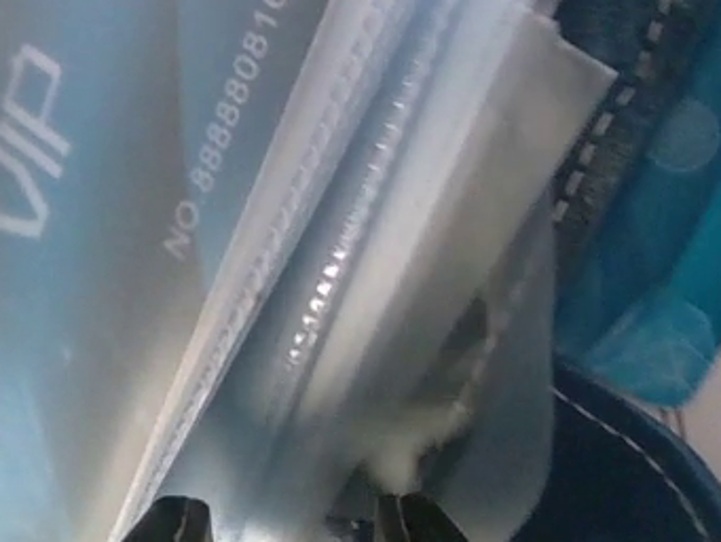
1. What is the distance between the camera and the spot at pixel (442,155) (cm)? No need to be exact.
8 centimetres.
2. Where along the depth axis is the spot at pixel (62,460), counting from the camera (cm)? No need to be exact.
10 centimetres.
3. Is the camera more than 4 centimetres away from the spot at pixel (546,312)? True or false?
True.
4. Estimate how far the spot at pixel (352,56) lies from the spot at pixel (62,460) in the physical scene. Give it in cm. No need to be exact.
6 centimetres.
